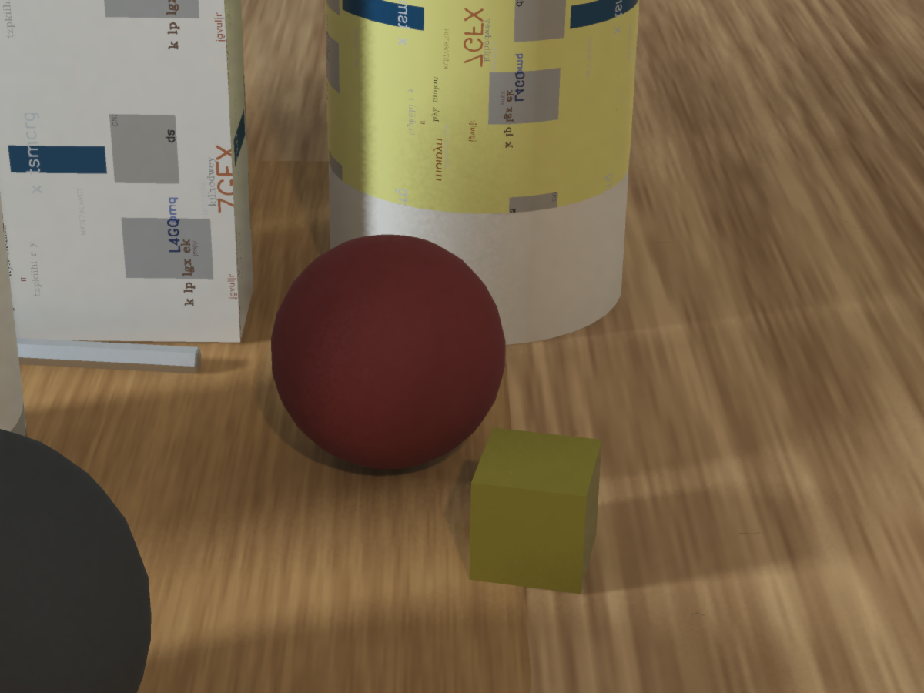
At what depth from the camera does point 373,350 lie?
0.39 metres

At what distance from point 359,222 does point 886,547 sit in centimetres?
17.4

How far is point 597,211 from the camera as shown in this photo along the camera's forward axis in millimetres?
486

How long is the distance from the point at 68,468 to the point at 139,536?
96mm

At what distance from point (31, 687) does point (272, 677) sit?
0.260ft

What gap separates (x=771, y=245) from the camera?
21.89 inches

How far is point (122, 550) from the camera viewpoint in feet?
0.99

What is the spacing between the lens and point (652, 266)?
53.9cm

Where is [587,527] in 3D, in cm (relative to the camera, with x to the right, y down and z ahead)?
(2.7, 3.9, 37.8)

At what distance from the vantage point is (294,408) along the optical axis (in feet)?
1.34

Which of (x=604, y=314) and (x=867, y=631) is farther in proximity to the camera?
(x=604, y=314)

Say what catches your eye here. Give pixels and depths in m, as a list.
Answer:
- block (534, 510): 0.373 m

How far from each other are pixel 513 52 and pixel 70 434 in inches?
5.90

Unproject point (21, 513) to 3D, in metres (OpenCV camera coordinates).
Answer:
(-0.073, 0.027, 0.287)

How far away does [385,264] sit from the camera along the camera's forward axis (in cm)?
40.1

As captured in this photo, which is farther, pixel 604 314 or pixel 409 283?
pixel 604 314

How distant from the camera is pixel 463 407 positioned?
404 mm

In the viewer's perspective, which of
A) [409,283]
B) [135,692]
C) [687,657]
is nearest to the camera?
[135,692]
